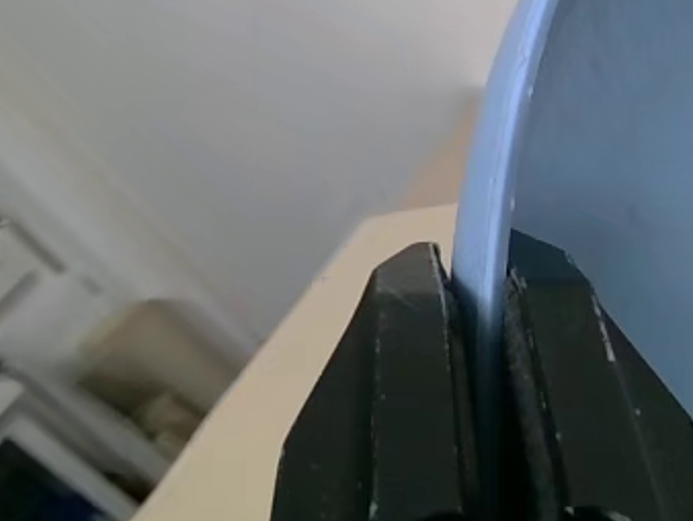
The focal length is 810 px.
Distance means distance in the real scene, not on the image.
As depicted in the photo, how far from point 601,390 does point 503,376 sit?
0.033 ft

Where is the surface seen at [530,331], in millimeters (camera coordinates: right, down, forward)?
(16, 6, 72)

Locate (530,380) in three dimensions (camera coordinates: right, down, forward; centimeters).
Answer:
(1.5, 1.0, 6.8)

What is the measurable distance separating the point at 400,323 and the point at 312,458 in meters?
0.015

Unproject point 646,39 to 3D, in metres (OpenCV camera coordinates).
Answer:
(0.047, -0.034, 0.122)

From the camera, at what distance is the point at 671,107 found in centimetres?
12.8

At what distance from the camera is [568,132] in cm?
11.5

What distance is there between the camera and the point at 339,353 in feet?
0.243

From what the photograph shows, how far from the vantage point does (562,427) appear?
0.064 meters

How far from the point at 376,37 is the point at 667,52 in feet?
2.536

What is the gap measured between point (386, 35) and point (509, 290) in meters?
0.818

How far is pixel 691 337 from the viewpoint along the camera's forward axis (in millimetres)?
133

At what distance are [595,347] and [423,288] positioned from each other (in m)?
0.017

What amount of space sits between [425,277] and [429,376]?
1.4cm

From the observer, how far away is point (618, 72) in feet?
0.393

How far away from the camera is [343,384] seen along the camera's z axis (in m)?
0.071

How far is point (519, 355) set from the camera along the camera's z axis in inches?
2.80

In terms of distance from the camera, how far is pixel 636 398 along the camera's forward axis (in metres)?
0.067
